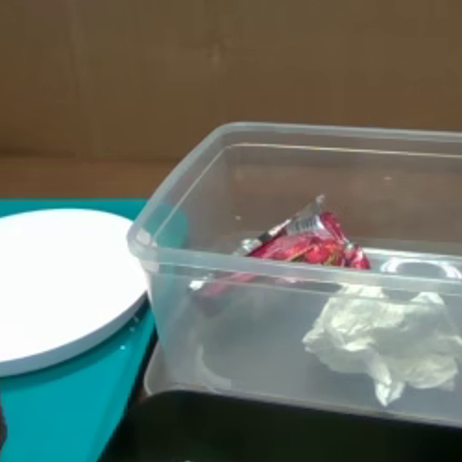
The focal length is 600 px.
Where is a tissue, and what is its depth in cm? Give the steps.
Position in the image: (387, 339)
Edge pixels: (335, 297), (453, 380)
Apparent size = √((453 - 335)² + (380 - 297)²) = 144 px
Actual size ≈ 7.4 cm
Distance from the camera = focal length × actual size / apparent size = 600 × 7.4 / 144 = 30.8 cm
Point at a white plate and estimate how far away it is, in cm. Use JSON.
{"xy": [21, 291], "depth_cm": 42.9}
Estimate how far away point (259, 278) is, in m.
0.292
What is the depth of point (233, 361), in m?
0.324
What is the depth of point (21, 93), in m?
0.653
